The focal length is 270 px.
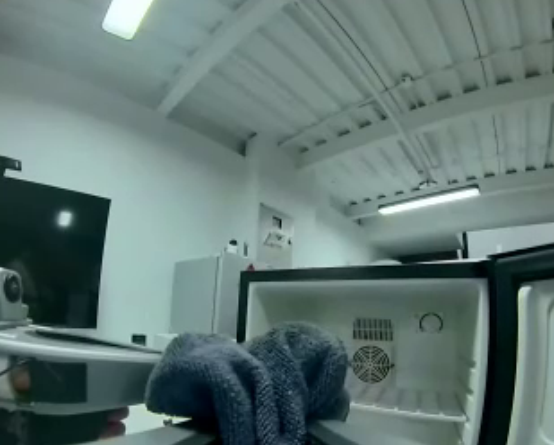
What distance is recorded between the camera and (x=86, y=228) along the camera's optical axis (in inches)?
50.53

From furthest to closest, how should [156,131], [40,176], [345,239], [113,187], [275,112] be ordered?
[345,239], [275,112], [156,131], [113,187], [40,176]

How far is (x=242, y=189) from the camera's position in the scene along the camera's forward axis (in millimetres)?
2689

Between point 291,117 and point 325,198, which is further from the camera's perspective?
point 325,198

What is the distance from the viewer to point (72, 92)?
1.707 meters

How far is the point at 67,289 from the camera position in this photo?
1.132 m

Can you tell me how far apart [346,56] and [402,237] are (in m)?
2.848

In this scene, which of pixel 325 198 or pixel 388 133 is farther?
pixel 325 198

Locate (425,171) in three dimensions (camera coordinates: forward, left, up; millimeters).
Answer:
(2990, -1711, 644)

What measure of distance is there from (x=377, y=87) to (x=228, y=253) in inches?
69.44

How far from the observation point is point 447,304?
474mm

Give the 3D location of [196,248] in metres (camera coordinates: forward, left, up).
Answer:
(2.144, 0.655, -0.198)

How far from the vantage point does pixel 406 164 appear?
3082 mm

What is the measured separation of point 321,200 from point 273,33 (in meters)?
2.172

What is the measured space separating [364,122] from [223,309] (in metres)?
2.134

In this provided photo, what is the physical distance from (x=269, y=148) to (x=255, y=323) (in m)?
2.595

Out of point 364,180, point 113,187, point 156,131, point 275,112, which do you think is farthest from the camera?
point 364,180

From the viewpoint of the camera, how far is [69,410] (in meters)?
0.086

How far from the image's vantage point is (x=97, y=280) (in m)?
1.254

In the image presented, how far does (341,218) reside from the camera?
4013 mm

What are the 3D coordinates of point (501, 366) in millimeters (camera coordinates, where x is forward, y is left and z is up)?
(216, -247, -143)

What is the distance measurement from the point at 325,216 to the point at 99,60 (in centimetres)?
290.2

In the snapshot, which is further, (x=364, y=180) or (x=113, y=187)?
(x=364, y=180)
